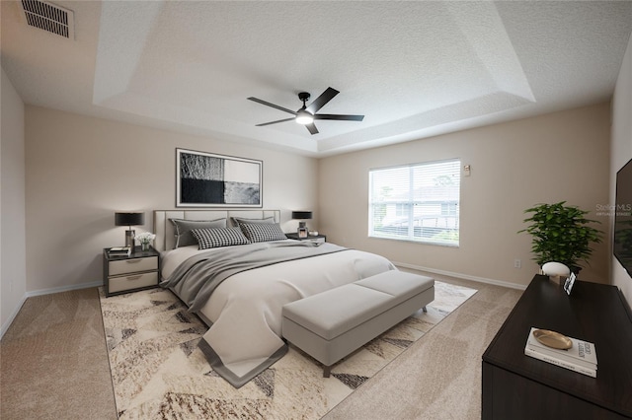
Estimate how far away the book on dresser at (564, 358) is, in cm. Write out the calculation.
Endpoints: (527, 339), (597, 361)
Real size ~ 29.8 cm
Size in the image = sqrt((597 - 527)**2 + (361 - 339)**2) = 73 px
Focal length ~ 260 px
Depth = focal length * real size / size in the image = 260 * 29.8 / 73 = 106.1 cm
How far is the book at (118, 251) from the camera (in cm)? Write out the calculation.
Endpoints: (108, 250), (131, 251)
Real size ~ 31.0 cm
Size in the image = sqrt((131 - 108)**2 + (251 - 250)**2) = 23 px
Depth = focal length * real size / size in the image = 260 * 31.0 / 23 = 350.4 cm
